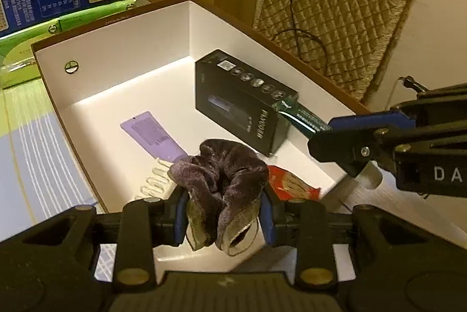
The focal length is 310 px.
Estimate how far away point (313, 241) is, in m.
0.075
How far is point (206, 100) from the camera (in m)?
0.409
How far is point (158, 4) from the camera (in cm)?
42.4
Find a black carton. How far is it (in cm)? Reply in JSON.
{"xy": [237, 95], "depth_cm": 36.3}
